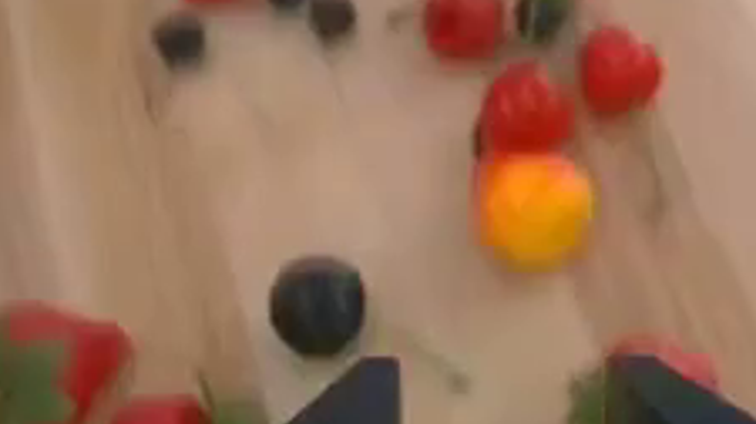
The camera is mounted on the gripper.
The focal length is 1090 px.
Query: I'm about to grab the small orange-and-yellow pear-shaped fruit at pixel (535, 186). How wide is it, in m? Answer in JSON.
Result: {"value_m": 0.030}
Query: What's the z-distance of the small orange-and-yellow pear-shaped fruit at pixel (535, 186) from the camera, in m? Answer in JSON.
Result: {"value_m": 0.279}
